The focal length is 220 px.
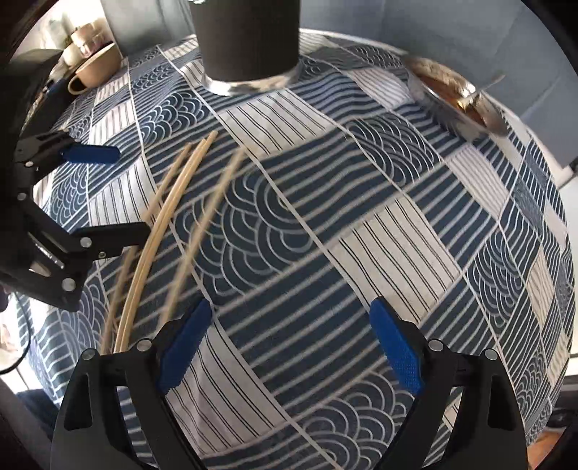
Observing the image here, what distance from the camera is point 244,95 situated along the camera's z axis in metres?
0.180

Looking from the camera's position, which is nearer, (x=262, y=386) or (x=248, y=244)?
(x=262, y=386)

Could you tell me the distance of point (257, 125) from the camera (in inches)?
6.43

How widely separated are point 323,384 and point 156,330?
4.08 inches

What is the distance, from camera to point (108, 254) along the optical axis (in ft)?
0.347

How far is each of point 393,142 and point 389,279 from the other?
116 millimetres

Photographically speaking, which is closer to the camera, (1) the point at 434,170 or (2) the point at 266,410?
(2) the point at 266,410

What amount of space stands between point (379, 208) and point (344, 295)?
0.062 m

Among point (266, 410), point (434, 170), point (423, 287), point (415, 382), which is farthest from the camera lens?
point (434, 170)

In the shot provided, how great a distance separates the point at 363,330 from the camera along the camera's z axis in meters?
0.113

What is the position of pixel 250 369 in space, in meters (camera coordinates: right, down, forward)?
(-0.021, 0.070, 0.106)

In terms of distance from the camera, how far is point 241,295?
12.0cm

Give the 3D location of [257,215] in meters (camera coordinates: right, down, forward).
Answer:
(-0.020, -0.016, 0.136)

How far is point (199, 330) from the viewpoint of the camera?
0.093 metres

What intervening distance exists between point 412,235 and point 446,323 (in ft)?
0.215

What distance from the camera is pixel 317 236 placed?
0.432ft

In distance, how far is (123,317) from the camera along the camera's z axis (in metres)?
0.110
